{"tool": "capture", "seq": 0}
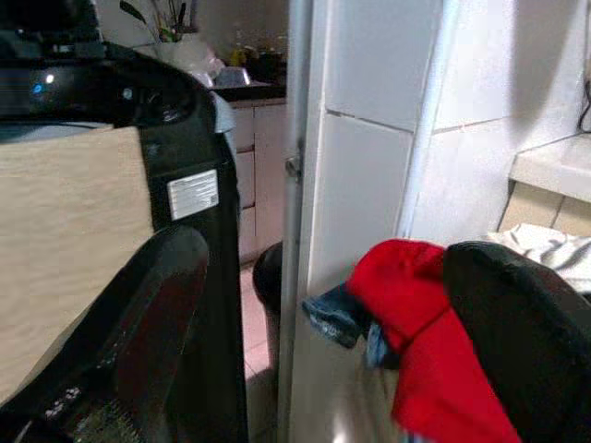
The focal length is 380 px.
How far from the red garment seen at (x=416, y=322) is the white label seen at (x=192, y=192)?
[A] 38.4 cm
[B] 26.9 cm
[B]
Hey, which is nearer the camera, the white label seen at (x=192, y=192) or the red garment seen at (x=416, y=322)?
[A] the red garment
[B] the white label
[A]
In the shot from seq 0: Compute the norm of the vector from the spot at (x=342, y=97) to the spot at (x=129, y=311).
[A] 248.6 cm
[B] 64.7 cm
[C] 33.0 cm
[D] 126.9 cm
[C]
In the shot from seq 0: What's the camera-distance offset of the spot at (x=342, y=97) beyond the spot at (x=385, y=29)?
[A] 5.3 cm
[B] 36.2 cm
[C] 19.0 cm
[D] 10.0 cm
[A]
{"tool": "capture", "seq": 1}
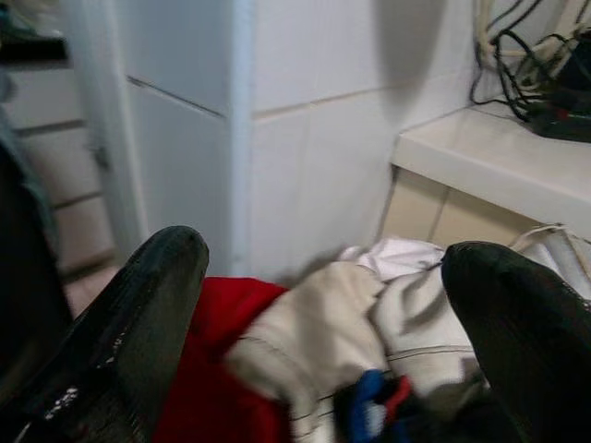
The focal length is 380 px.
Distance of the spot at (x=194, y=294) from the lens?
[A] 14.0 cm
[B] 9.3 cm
[B]
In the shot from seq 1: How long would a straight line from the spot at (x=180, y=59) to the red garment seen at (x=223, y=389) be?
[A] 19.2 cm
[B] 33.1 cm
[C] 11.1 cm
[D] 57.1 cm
[A]
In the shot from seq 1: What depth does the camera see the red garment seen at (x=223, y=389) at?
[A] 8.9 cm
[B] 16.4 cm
[B]
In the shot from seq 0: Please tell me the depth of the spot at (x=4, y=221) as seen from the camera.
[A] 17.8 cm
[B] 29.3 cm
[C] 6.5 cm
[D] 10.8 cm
[B]
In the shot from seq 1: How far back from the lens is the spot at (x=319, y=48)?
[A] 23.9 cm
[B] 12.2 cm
[A]
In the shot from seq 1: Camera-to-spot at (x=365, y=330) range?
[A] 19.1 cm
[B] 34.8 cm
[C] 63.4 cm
[A]
